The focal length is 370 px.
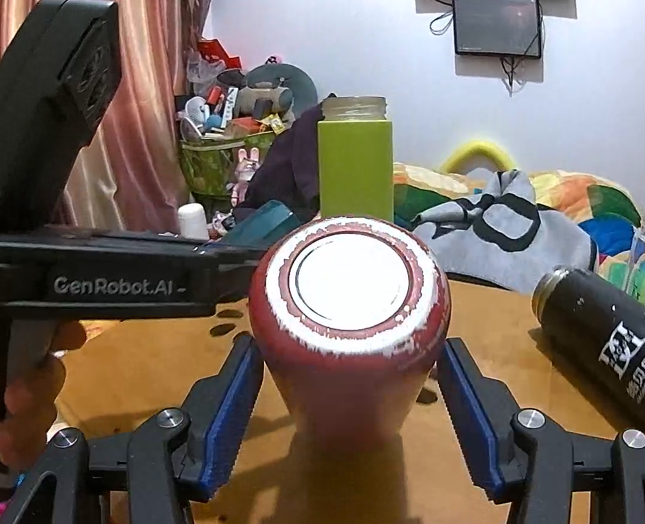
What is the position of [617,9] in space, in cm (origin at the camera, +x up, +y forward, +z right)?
(110.6, 94.8, 127.1)

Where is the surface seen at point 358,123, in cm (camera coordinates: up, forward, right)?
(10.5, 27.1, 2.7)

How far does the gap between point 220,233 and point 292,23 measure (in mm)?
1415

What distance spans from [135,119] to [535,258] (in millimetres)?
1862

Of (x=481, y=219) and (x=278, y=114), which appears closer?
(x=481, y=219)

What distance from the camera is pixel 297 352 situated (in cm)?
9.0

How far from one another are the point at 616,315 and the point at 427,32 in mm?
1749

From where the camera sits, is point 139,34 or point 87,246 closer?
point 87,246

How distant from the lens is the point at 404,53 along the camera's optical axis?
5.215 feet

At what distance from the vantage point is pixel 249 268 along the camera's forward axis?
13.3cm

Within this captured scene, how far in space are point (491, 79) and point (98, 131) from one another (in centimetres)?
185.9

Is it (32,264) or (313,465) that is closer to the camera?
(32,264)

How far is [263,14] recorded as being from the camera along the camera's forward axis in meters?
1.84

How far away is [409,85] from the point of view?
1654 millimetres

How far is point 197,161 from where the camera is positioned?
74.80 inches

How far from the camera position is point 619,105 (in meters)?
1.15

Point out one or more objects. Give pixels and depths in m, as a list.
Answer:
- red cup (349, 336): 0.090 m

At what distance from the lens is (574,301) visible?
0.706ft
